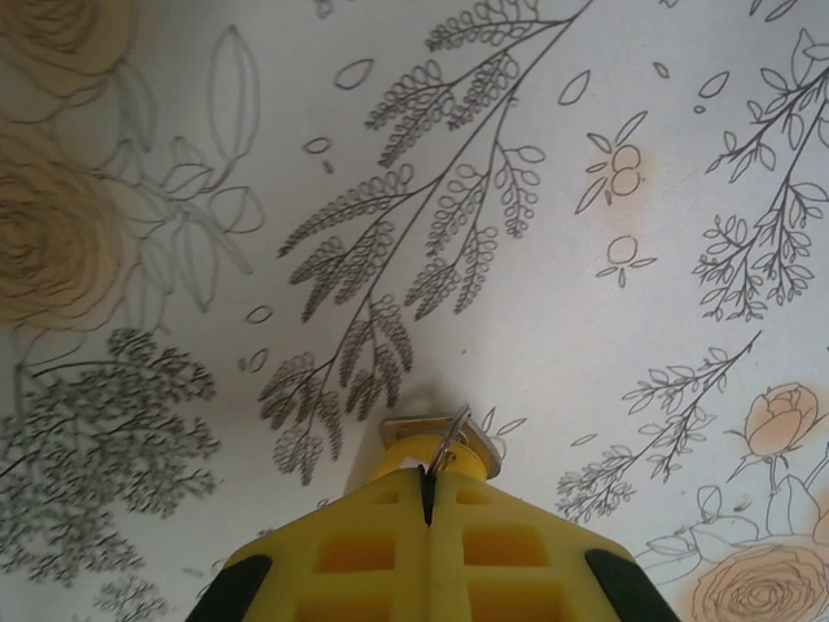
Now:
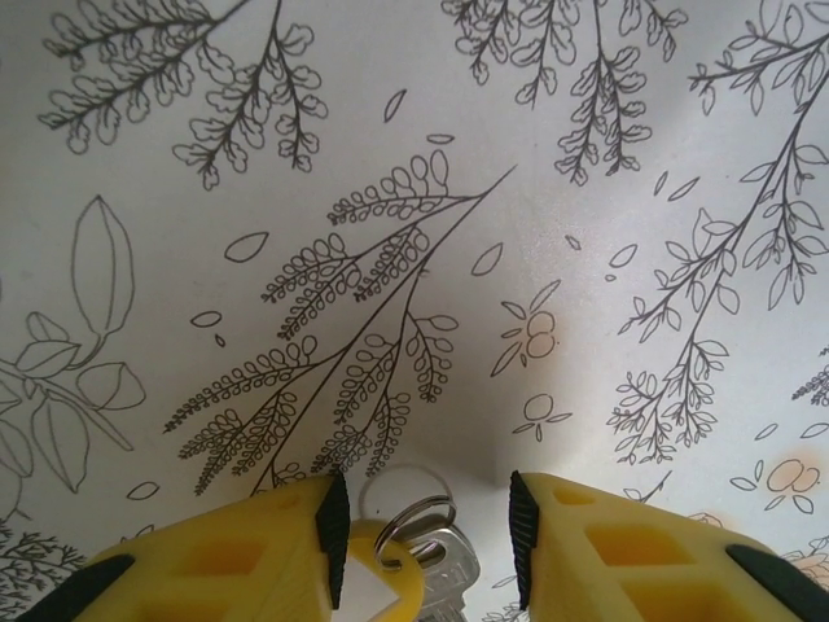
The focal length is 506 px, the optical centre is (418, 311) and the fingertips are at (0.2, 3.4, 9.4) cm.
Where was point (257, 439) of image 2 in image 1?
[357, 269]
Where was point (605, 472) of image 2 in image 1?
[689, 327]
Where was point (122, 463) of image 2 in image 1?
[243, 286]
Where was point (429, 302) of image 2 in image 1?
[517, 132]
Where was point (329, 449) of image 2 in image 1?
[421, 282]
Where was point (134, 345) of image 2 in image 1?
[256, 170]
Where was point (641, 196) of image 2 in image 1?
[735, 17]
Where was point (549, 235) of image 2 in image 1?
[637, 61]
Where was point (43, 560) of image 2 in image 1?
[178, 375]
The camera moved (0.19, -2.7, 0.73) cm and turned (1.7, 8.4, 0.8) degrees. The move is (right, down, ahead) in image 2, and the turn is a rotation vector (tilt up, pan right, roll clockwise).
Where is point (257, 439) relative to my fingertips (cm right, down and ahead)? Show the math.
Same point in image 1: (357, 269)
Lens distortion: small
Without the rotation = (357, 269) rotated by (-1.7, -8.4, -0.8) degrees = (280, 285)
Disparity in y = 285 - 439 = -154 px
Pixels from centre = 285 - 311 = -26 px
Depth = (focal length × move down - pixels from centre × move ahead) / disparity = (506 × (-2.7) - (-26) × 0.73) / (-154) = (-1366.2 - (-18.98)) / (-154) = -1347.22 / (-154) = 8.7 cm
Right of the camera = (x - centre x) × depth / focal length = (257 - 418) × 8.7 / 506 = -2.8 cm
Down from the camera = (y - centre y) × depth / focal length = (439 - 311) × 8.7 / 506 = 2.2 cm
Offset = (right, down, depth) - fingertips = (-2.8, 2.2, 8.7) - (0.2, 3.4, 9.4) = (-3.0, -1.2, -0.7) cm
Would the fingertips close on that exact spot? maybe
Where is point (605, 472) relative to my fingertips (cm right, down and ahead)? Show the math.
Same point in image 1: (689, 327)
Lens distortion: small
Without the rotation = (689, 327) rotated by (-1.7, -8.4, -0.8) degrees = (600, 338)
Disparity in y = 338 - 472 = -134 px
Pixels from centre = 338 - 311 = 27 px
Depth = (focal length × move down - pixels from centre × move ahead) / disparity = (506 × (-2.7) - 27 × 0.73) / (-134) = (-1366.2 - 19.71) / (-134) = -1385.91 / (-134) = 10.3 cm
Right of the camera = (x - centre x) × depth / focal length = (605 - 418) × 10.3 / 506 = 3.8 cm
Down from the camera = (y - centre y) × depth / focal length = (472 - 311) × 10.3 / 506 = 3.3 cm
Offset = (right, down, depth) - fingertips = (3.8, 3.3, 10.3) - (0.2, 3.4, 9.4) = (3.6, -0.1, 0.9) cm
Would the fingertips close on that exact spot? maybe
